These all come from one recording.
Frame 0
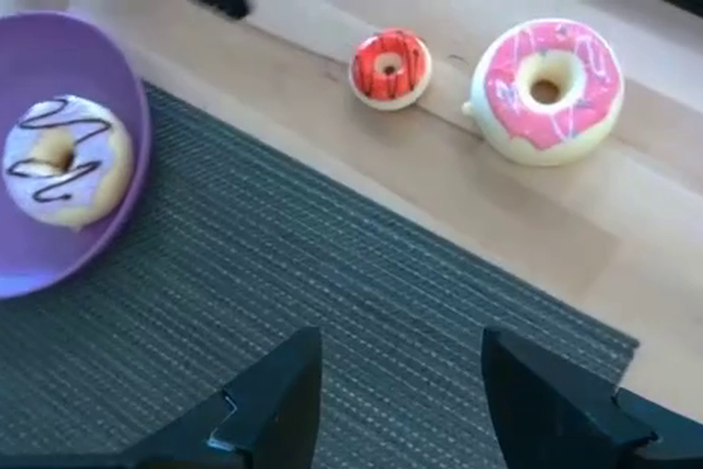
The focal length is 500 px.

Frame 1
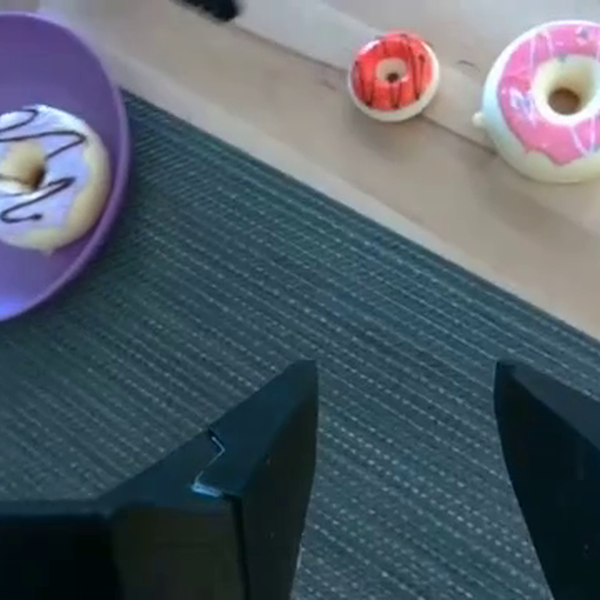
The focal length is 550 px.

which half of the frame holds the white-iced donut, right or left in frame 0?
left

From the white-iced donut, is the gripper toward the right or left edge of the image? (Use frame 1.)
right

